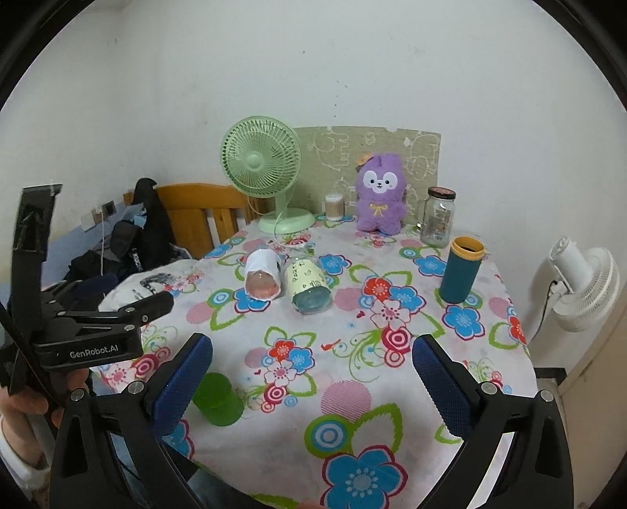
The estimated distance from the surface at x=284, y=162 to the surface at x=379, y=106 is 12.6 inches.
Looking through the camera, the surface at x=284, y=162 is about 20.9 inches away.
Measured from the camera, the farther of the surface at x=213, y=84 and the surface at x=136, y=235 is the surface at x=136, y=235.
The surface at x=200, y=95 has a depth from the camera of 26.3 inches.
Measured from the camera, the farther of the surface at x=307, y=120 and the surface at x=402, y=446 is the surface at x=307, y=120.
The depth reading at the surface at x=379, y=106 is 21.4 inches.
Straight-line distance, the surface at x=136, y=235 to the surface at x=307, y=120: 32.1 inches.
